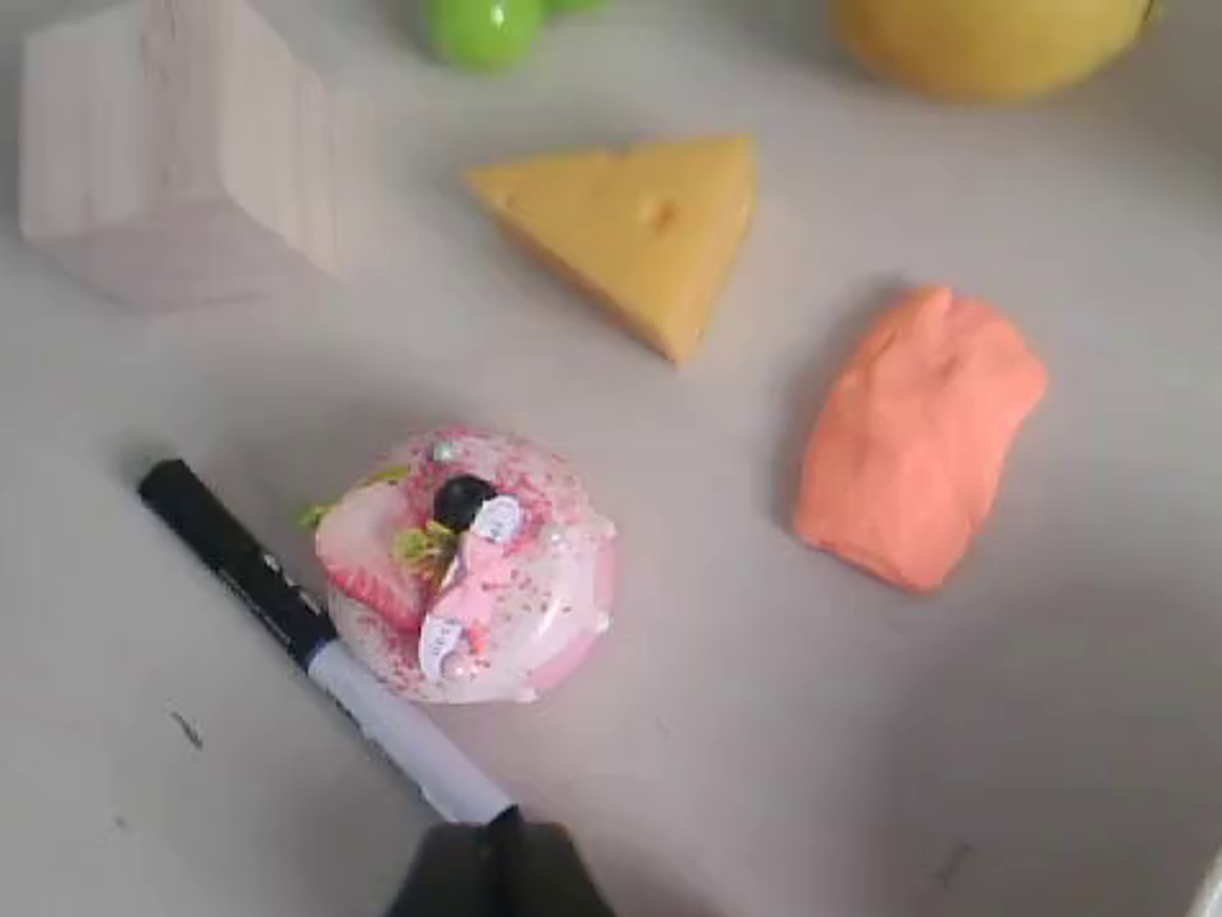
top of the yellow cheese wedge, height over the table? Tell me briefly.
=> Its top is 0.033 m up.
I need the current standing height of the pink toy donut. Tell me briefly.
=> It stands 0.061 m high.
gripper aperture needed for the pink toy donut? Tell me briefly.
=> That'd be about 0.067 m.
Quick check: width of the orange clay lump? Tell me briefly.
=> 0.044 m or so.
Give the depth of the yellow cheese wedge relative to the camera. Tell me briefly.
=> Maybe 0.309 m.
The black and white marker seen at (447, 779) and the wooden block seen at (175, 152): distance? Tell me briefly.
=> It's about 0.176 m.
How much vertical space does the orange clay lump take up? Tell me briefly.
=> I'd say 0.017 m.
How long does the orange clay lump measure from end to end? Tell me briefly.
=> Around 0.073 m long.
